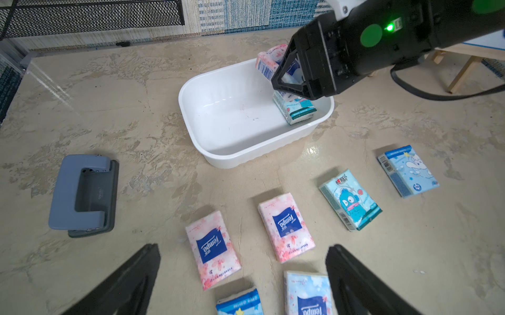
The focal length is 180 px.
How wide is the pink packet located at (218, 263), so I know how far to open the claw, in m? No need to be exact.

Approximately 0.05 metres.

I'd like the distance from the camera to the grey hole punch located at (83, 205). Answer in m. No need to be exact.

Approximately 0.26 metres.

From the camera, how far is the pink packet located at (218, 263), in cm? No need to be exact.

Approximately 21 centimetres.

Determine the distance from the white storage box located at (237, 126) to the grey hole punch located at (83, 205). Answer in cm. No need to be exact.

Approximately 26 centimetres.

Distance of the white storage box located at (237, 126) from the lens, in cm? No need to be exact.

Approximately 34 centimetres.

